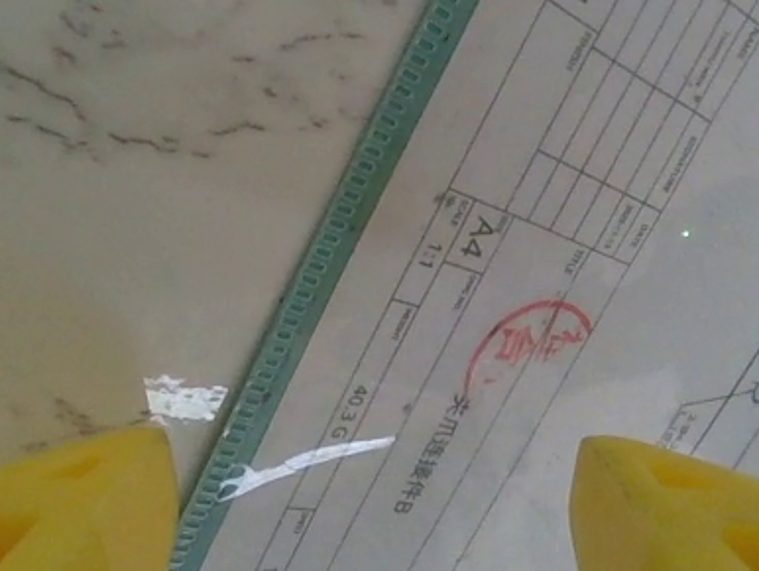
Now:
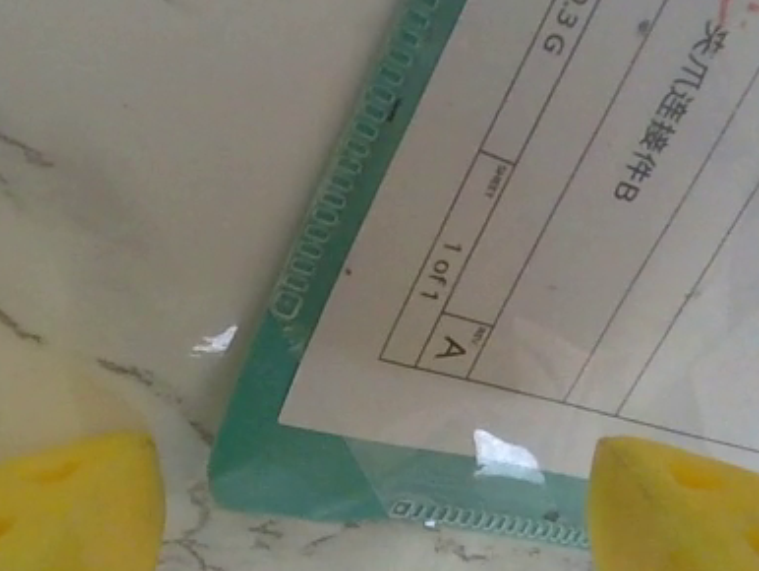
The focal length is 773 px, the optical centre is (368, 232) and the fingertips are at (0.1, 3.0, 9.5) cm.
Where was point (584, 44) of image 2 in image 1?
[363, 427]
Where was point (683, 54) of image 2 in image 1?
[439, 417]
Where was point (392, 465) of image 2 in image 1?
out of view
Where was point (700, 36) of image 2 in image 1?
[451, 404]
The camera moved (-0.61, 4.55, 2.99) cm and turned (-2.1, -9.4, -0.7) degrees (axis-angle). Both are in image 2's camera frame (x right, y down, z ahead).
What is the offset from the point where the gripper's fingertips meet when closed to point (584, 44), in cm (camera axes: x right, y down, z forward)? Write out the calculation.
In image 1: (363, 427)
Lens distortion: small
Corrected for the turn = (363, 427) rotated by (2.1, 9.4, 0.7) degrees = (488, 400)
Disparity in y = 400 - 44 = 356 px
Pixels from centre = 400 - 232 = 168 px
Depth = (focal length * move down - pixels from centre * move ahead) / disparity = (773 * 4.55 - 168 * 2.99) / 356 = (3517.15 - 502.32) / 356 = 3014.83 / 356 = 8.5 cm
Right of the camera = (x - centre x) * depth / focal length = (584 - 368) * 8.5 / 773 = 2.4 cm
Down from the camera = (y - centre y) * depth / focal length = (44 - 232) * 8.5 / 773 = -2.1 cm
From the fingertips = (right, down, depth) - fingertips = (2.4, -2.1, 8.5) - (0.1, 3.0, 9.5) = (2.3, -5.1, -1.0) cm
Between the fingers? no
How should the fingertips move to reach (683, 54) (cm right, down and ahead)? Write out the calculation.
In image 1: (439, 417)
Lens distortion: small
Corrected for the turn = (439, 417) rotated by (2.1, 9.4, 0.7) degrees = (567, 394)
Disparity in y = 394 - 54 = 340 px
Pixels from centre = 394 - 232 = 162 px
Depth = (focal length * move down - pixels from centre * move ahead) / disparity = (773 * 4.55 - 162 * 2.99) / 340 = (3517.15 - 484.38) / 340 = 3032.77 / 340 = 8.9 cm
Right of the camera = (x - centre x) * depth / focal length = (683 - 368) * 8.9 / 773 = 3.6 cm
Down from the camera = (y - centre y) * depth / focal length = (54 - 232) * 8.9 / 773 = -2.0 cm
From the fingertips = (right, down, depth) - fingertips = (3.6, -2.0, 8.9) - (0.1, 3.0, 9.5) = (3.5, -5.0, -0.6) cm
Between the fingers? no
